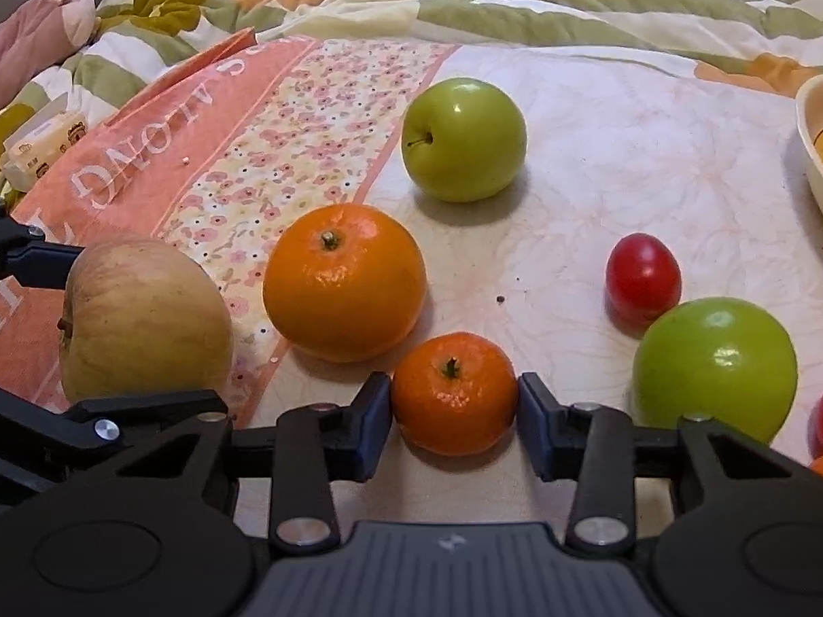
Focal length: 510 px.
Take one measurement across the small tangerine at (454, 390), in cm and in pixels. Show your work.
True size ≈ 3.5 cm
Opposite edges: (454, 332), (454, 457)
Size in the image = 457 − 332 = 125 px
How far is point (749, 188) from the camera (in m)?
0.219
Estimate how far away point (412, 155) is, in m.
0.211
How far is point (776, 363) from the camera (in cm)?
11.8
